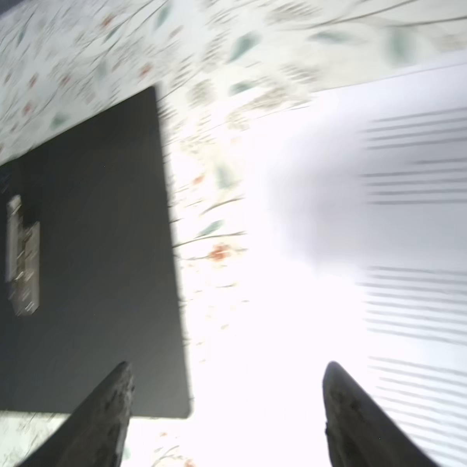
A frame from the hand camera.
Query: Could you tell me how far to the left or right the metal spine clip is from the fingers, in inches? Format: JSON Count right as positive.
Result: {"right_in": -10.4}
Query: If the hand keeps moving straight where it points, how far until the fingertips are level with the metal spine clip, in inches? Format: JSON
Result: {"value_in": 9.4}
